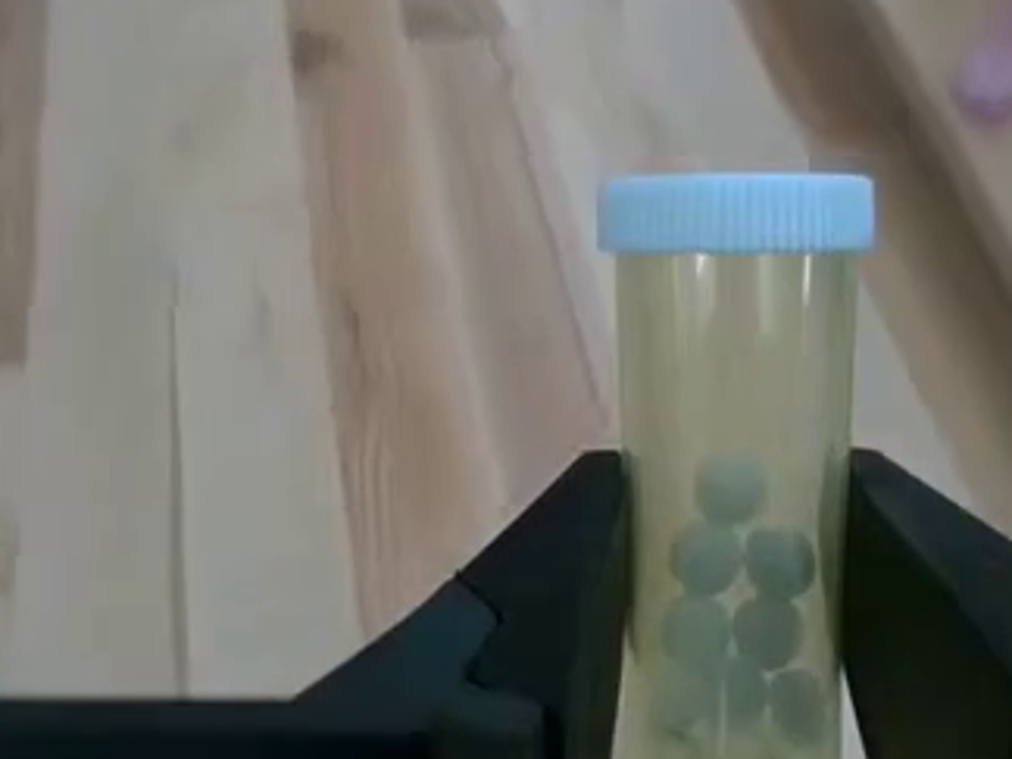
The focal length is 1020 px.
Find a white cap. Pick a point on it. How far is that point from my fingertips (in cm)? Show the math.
Where the fingertips would meet: at (722, 499), depth ~ 10.9 cm
White cap: at (660, 210), depth ~ 9.7 cm
Forward = object depth - fingertip depth = 9.7 - 10.9 = -1.2 cm
Right of the fingertips ~ -0.7 cm
Down from the fingertips ~ -3.0 cm
Total distance = sqrt(forward**2 + right**2 + down**2) = sqrt((-1.2)**2 + (-0.7)**2 + (-3.0)**2) = 3.3 cm
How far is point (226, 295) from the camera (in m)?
0.32
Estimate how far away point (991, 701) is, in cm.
6.2
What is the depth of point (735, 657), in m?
0.10
